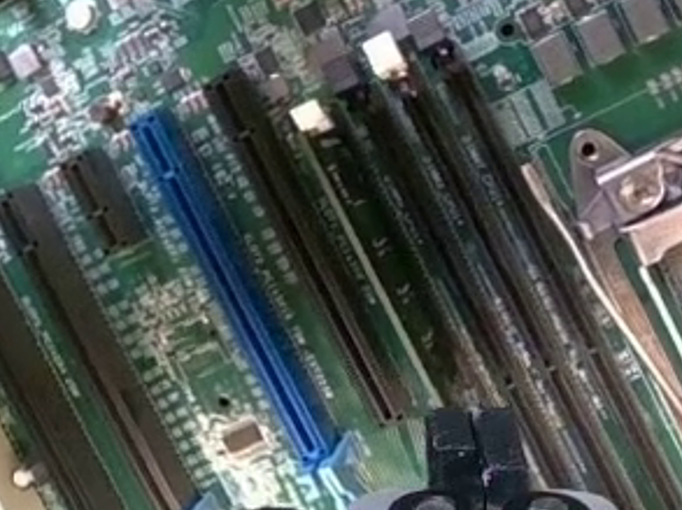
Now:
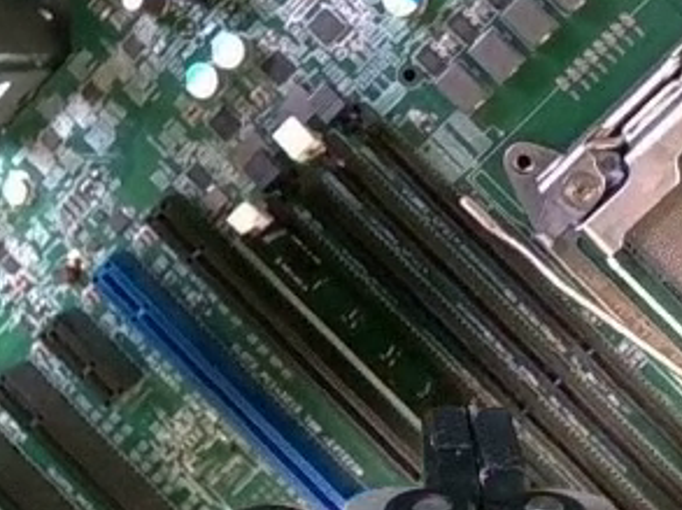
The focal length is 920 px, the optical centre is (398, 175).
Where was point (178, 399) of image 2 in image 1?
[172, 270]
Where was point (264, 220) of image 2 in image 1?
[326, 123]
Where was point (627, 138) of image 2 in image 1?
out of view
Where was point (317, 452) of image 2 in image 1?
[294, 363]
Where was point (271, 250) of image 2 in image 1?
[326, 155]
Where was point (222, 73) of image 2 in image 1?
out of view
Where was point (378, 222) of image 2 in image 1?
[429, 162]
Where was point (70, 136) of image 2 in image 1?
out of view
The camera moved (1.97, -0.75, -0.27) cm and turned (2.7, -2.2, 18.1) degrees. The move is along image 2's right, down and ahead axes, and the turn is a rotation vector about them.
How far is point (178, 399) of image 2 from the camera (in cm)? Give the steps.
Same point in image 1: (172, 270)
Lens distortion: small
With the camera's turn undone = (172, 270) rotated by (-2.7, 2.2, -18.1) degrees = (254, 373)
Disparity in x = 254 - 178 = 76 px
Pixels from centre = 254 - 398 = -144 px
Depth = (focal length × move right - pixels from centre × move ahead) / disparity = (920 × 1.97 - (-144) × (-0.27)) / 76 = (1812.4 - 38.88) / 76 = 1773.52 / 76 = 23.3 cm
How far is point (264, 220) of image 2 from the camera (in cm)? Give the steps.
Same point in image 1: (326, 123)
Lens distortion: small
With the camera's turn undone = (326, 123) rotated by (-2.7, 2.2, -18.1) degrees = (355, 185)
Disparity in x = 355 - 264 = 91 px
Pixels from centre = 355 - 398 = -43 px
Depth = (focal length × move right - pixels from centre × move ahead) / disparity = (920 × 1.97 - (-43) × (-0.27)) / 91 = (1812.4 - 11.61) / 91 = 1800.79 / 91 = 19.8 cm
